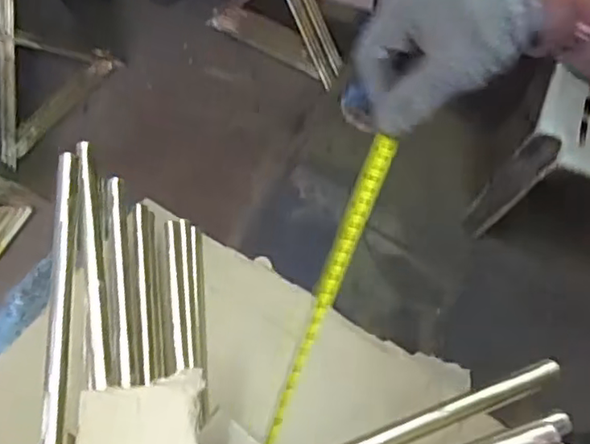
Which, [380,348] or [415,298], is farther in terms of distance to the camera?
[415,298]

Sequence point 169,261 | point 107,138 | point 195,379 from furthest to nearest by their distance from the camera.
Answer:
1. point 107,138
2. point 169,261
3. point 195,379

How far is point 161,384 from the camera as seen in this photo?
394 mm

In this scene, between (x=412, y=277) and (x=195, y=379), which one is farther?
(x=412, y=277)

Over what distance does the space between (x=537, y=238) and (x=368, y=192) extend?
1.128 metres

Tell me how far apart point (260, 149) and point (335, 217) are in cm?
27.2

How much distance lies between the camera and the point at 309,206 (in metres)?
1.465

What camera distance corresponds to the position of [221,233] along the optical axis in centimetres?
146.9

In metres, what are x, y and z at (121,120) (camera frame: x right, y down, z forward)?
(-0.479, -0.279, 1.552)

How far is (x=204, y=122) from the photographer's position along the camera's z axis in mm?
1522

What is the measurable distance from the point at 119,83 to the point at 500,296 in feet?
3.626

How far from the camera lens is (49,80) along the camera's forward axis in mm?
1426

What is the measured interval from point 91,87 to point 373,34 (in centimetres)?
126.4

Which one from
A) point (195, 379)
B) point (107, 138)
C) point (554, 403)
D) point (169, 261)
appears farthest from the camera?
point (107, 138)

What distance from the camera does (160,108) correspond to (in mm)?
1516

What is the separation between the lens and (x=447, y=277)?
1.456 m

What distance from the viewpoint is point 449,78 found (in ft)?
1.262

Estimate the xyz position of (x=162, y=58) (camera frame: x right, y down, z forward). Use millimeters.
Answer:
(-368, -456, 1567)

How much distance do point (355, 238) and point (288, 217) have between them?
1.101m

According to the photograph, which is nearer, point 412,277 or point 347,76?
point 412,277

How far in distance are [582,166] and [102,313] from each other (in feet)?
3.264

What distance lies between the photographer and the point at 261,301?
0.616 metres

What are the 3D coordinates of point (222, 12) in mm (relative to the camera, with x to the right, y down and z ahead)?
(-209, -605, 1627)
